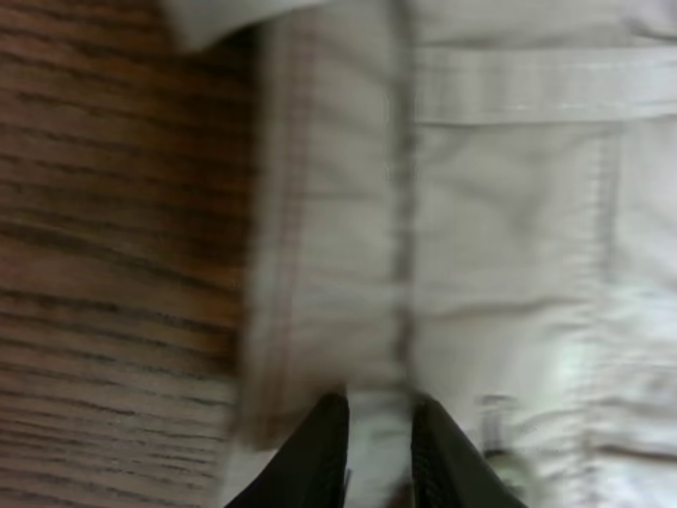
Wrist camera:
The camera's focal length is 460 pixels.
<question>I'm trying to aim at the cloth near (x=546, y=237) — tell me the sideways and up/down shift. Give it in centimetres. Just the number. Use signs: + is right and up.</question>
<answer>(+3, +3)</answer>
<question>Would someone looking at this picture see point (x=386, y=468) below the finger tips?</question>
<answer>yes</answer>
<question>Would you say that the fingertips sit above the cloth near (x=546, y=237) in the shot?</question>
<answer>no</answer>
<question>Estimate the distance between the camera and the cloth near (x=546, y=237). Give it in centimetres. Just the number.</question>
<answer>9</answer>
